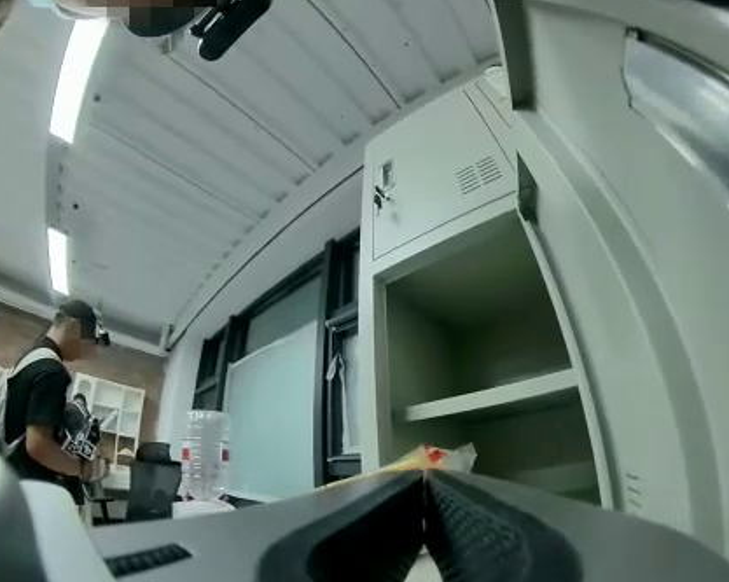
Is distance camera to pixel column 338, row 334 smaller than 3 metres?
[A] Yes [B] No
[A] Yes
Measure the straight-line distance from pixel column 462, row 385 to pixel column 338, row 334.
[A] 0.71 metres [B] 1.08 metres
[B] 1.08 metres
Any idea how far pixel column 291, row 457 is from pixel column 189, row 413?
[A] 0.71 metres [B] 1.25 metres
[A] 0.71 metres
Give me the direct distance from pixel column 336, row 144 to pixel column 499, row 318.
[A] 1.66 metres [B] 3.33 metres
[A] 1.66 metres
Please tell me whether pixel column 499, row 318 or pixel column 298, row 191 is farther from the camera.
[A] pixel column 298, row 191 [B] pixel column 499, row 318
[A] pixel column 298, row 191
